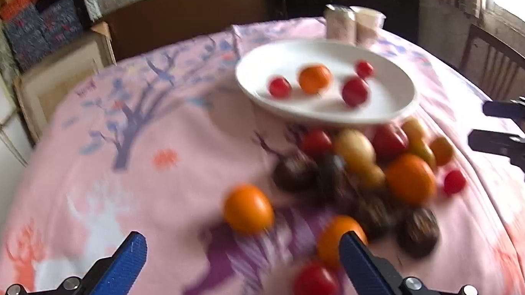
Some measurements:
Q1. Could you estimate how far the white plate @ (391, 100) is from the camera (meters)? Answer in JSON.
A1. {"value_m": 0.270}

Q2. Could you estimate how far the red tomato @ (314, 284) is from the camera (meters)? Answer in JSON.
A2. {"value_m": 0.131}

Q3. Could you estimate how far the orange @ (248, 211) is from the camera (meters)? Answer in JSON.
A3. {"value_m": 0.170}

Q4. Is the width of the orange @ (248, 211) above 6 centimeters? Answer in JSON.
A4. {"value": false}

